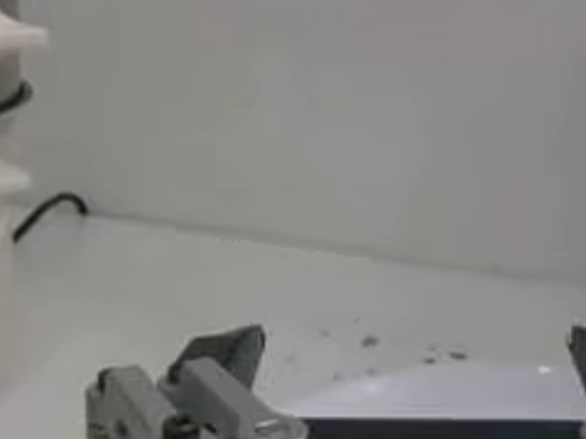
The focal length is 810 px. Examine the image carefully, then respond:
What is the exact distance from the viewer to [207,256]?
0.642 meters

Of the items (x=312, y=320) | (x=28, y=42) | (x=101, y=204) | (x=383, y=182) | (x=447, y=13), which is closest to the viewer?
(x=28, y=42)

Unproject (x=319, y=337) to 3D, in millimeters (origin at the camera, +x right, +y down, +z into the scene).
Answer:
(19, 74, 518)

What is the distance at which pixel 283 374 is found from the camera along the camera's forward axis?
47.2 centimetres

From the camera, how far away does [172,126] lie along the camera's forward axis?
684 millimetres

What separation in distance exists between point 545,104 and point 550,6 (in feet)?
0.242

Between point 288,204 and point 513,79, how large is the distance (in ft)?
0.694

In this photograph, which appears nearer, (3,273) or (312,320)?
(3,273)

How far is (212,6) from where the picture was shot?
2.113ft

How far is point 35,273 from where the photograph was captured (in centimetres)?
59.6

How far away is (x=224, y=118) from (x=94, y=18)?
0.451 ft

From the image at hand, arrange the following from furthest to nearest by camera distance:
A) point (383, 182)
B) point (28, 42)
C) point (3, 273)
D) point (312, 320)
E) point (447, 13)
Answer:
1. point (383, 182)
2. point (447, 13)
3. point (312, 320)
4. point (3, 273)
5. point (28, 42)

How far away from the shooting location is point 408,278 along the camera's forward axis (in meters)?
0.619

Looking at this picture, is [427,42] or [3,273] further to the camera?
[427,42]

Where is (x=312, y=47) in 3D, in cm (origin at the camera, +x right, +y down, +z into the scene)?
(1.6, -13.6, 63.0)

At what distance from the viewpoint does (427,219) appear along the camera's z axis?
0.644 m

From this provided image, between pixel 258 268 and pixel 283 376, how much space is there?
0.540 ft

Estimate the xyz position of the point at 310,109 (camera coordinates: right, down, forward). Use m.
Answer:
(0.015, -0.089, 0.645)

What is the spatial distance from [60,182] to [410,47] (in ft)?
1.093

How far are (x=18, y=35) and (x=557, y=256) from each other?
0.449 meters

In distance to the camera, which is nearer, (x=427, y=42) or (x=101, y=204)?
(x=427, y=42)

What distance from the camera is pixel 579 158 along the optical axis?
59.4cm

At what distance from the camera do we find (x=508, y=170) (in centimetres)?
61.3
